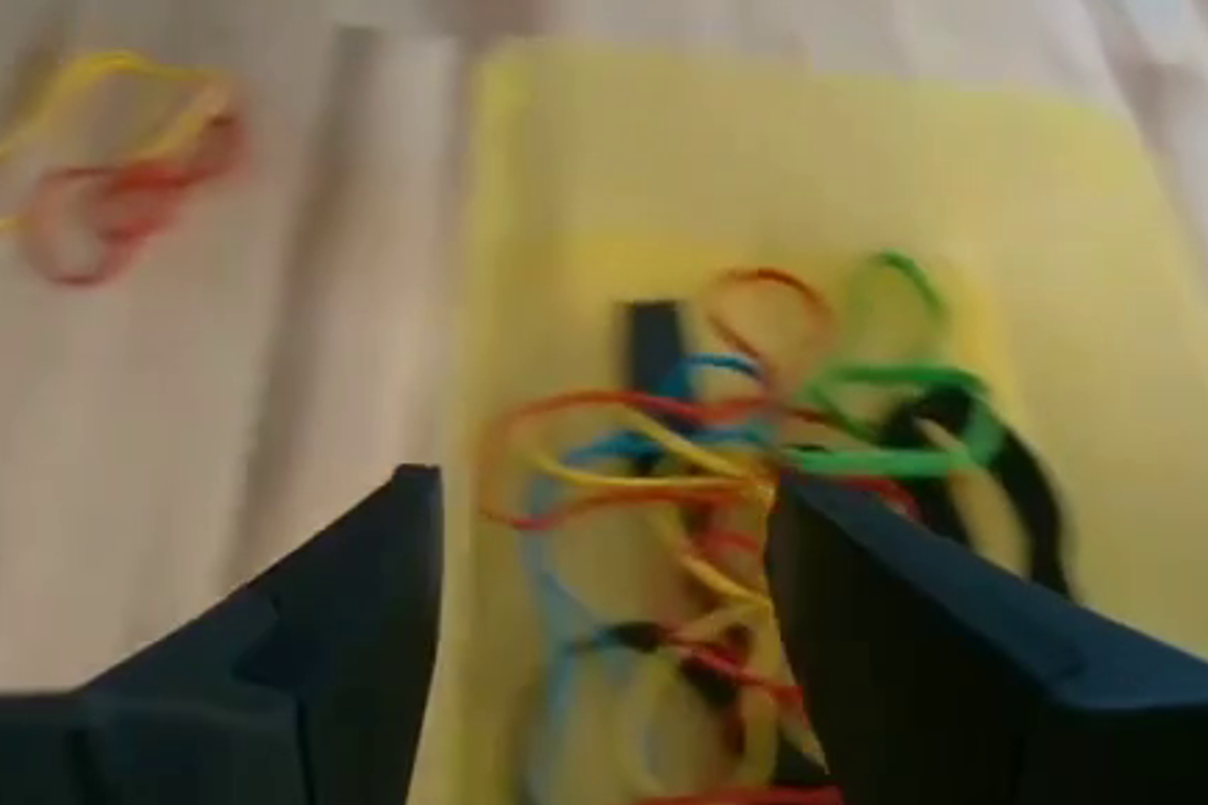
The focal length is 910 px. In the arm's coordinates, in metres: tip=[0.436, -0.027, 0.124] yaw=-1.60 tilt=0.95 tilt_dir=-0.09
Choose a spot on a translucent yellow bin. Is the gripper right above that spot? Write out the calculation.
Translucent yellow bin: pixel (670, 165)
Spot straight below the gripper: (527, 715)
Gap right in the image ≈ 0.039 m
Gap up in the image ≈ 0.151 m
Image right, in the arm's axes = (cos(yaw), sin(yaw)) = (cos(-1.60), sin(-1.60)) = (-0.029, -1.000)
Image up, in the arm's axes = (-sin(yaw), cos(yaw)) = (1.000, -0.029)
Move = gap right × image right + gap up × image up = 0.039 × (-0.029, -1.000) + 0.151 × (1.000, -0.029) = (0.150, -0.043) m
Goal = tip + move = (0.436, -0.027) + (0.150, -0.043) = (0.586, -0.070) m
Length of the move = √(0.150² + (-0.043)²) = 0.156 m
Lined up (within 0.02 m)? 0.156 ≥ 0.02, so no
